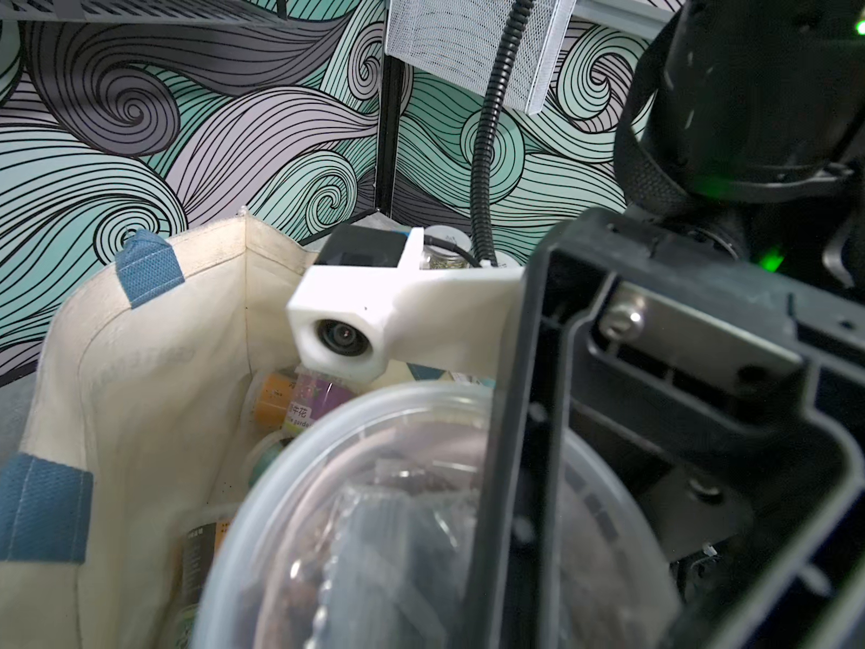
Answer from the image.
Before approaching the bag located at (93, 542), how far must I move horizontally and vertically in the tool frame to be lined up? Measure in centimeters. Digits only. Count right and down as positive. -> (-15.9, 6.5)
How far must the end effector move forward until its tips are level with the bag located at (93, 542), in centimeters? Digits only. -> 4.3
